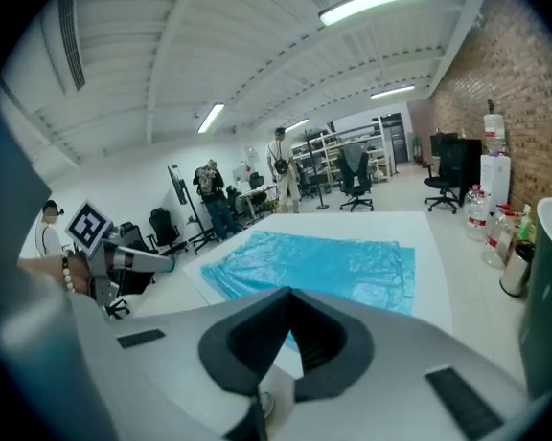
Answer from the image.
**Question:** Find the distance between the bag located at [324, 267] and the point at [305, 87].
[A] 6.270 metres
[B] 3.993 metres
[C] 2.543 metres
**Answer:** B

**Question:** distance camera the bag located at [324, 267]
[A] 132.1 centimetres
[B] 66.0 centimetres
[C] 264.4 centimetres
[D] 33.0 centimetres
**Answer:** D

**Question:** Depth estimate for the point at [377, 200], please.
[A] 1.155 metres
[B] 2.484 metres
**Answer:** B

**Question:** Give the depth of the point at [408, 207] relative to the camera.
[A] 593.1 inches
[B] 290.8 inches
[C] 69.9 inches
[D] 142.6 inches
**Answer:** C

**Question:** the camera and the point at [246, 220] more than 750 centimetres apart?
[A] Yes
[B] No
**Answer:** B

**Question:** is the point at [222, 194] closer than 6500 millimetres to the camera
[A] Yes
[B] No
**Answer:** A

